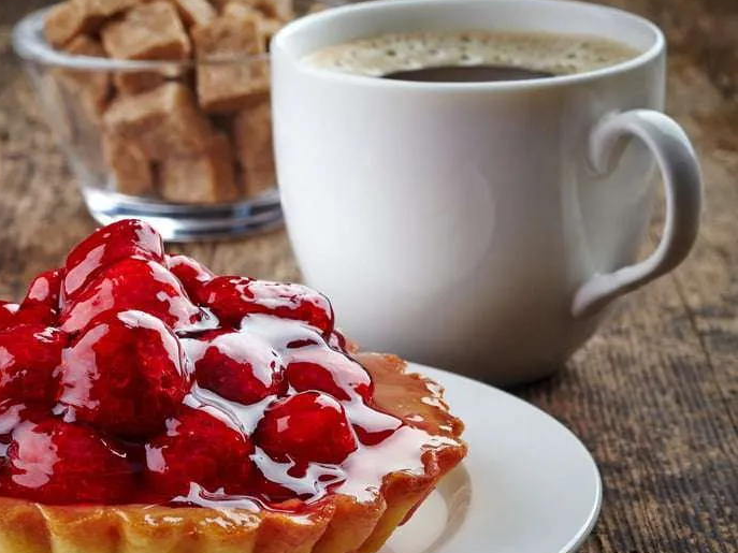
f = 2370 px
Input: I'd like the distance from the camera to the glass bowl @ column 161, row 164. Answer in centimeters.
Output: Maybe 64.4 cm.
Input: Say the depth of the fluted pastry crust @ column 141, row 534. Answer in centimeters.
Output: About 40.1 cm from the camera.
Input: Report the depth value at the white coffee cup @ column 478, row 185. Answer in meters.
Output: Close to 0.516 m.
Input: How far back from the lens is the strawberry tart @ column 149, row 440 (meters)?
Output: That's 0.415 m.
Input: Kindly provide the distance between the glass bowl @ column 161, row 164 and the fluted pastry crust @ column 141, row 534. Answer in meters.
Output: Straight line: 0.256 m.
